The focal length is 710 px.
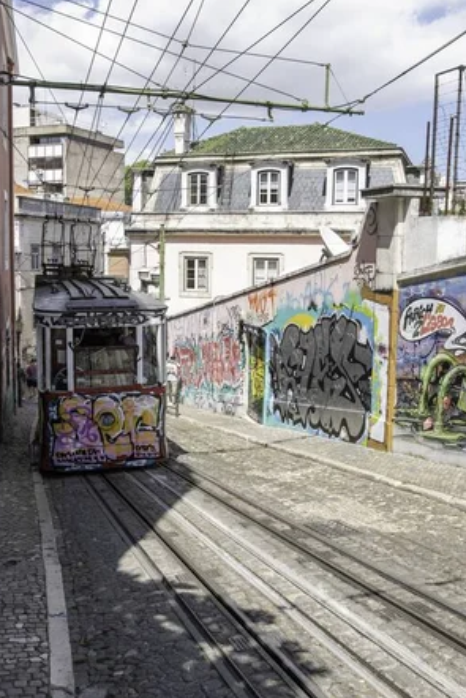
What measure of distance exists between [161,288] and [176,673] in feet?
71.2

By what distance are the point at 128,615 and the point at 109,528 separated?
2668 mm

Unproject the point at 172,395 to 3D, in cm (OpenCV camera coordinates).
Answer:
(-204, 157, 2410)

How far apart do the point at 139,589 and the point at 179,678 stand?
5.74 ft

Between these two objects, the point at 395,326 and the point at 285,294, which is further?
the point at 285,294

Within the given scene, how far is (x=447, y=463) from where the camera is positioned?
11.6m

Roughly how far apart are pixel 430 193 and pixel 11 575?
974 centimetres

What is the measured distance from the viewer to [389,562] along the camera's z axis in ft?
24.1

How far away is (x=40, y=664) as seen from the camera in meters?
5.16

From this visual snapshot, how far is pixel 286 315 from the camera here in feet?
54.4

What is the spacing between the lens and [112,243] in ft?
137

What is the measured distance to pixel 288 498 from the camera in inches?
396

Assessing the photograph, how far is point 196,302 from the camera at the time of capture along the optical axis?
90.3ft

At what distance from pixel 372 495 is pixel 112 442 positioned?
422cm

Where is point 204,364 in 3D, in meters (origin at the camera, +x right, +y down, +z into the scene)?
(-0.93, 0.48, 23.18)

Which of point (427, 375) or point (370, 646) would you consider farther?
point (427, 375)

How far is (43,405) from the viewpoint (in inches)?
439

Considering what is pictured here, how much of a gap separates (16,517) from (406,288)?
7.26m

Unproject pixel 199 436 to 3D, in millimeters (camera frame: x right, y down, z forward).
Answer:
(-758, 1989, 16200)

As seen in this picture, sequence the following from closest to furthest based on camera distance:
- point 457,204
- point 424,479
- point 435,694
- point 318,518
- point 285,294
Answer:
point 435,694 → point 318,518 → point 424,479 → point 457,204 → point 285,294

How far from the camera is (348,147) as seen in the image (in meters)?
27.2

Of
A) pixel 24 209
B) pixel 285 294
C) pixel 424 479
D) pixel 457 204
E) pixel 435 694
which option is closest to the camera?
pixel 435 694

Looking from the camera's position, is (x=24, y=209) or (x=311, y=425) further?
(x=24, y=209)
